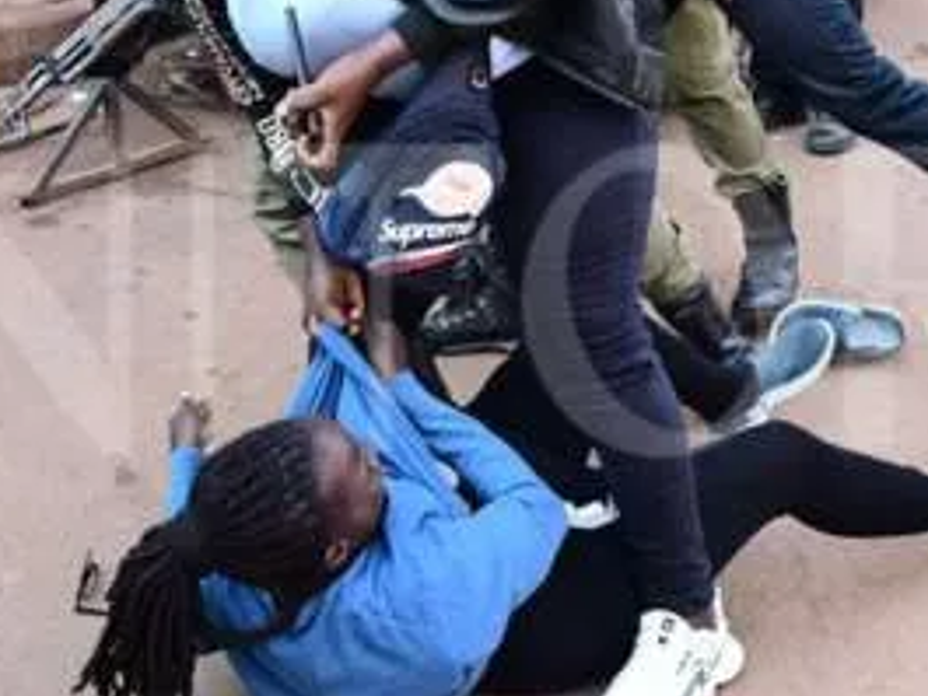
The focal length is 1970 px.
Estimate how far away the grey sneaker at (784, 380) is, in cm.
391.0
